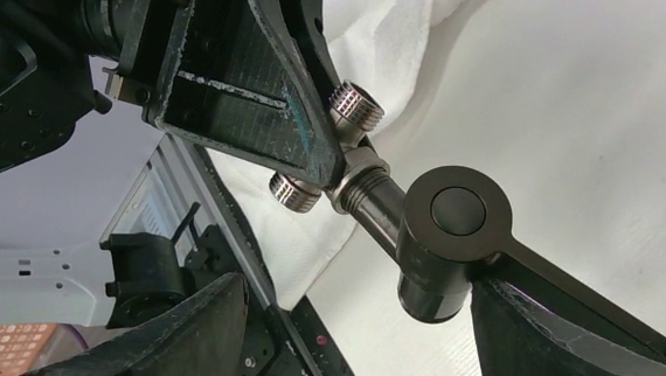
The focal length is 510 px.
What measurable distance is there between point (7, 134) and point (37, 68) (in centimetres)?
4.6

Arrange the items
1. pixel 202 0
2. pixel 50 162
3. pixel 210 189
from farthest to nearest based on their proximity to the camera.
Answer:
pixel 50 162 > pixel 210 189 > pixel 202 0

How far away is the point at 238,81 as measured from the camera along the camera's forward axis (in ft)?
0.682

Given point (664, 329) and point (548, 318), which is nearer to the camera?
point (548, 318)

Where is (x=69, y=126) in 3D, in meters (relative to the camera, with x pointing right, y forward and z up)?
(-0.145, 0.288, 0.033)

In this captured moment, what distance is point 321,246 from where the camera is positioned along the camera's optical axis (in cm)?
49.2

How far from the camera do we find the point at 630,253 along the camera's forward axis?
12.46 inches

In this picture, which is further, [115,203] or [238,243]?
[115,203]

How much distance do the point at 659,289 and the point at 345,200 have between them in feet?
0.792

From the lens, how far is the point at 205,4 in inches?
8.05

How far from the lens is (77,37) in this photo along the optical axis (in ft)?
0.871

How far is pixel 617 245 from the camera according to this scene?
0.323 metres

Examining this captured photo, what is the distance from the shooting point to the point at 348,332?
452 millimetres

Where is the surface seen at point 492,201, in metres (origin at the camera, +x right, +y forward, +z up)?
(0.044, 0.136, -0.004)

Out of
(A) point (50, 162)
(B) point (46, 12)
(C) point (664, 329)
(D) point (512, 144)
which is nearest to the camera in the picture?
(B) point (46, 12)

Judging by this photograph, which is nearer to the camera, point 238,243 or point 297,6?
point 297,6

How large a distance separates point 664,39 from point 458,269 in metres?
0.307

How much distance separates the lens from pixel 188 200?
67.8 cm

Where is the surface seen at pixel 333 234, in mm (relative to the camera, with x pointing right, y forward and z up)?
(1, 485, -45)

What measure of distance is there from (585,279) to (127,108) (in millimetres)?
629

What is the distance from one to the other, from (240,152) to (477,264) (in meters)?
0.107

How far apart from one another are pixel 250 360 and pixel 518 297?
1.437 feet

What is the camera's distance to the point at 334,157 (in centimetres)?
17.5
